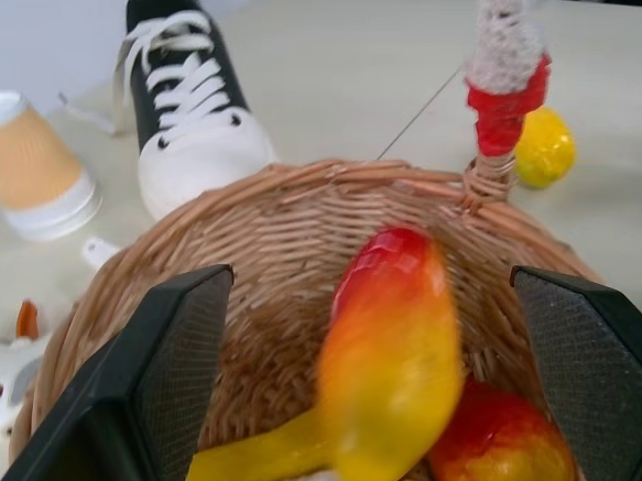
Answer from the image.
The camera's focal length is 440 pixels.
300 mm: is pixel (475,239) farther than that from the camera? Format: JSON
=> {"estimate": false}
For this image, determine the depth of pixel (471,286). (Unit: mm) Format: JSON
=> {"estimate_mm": 200}
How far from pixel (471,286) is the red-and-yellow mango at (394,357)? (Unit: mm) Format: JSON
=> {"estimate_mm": 70}
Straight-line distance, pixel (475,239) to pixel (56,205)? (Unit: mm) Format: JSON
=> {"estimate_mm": 322}
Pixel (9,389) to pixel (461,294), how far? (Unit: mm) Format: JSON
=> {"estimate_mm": 247}
